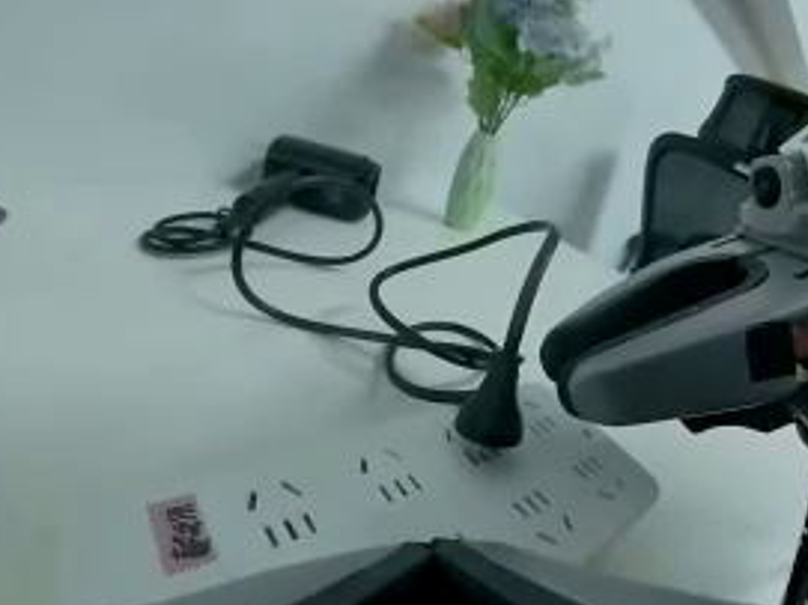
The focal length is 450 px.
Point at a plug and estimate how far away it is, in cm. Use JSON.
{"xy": [490, 412], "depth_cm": 17.4}
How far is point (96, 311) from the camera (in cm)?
23.8
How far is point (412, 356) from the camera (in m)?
0.29
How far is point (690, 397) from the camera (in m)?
0.14
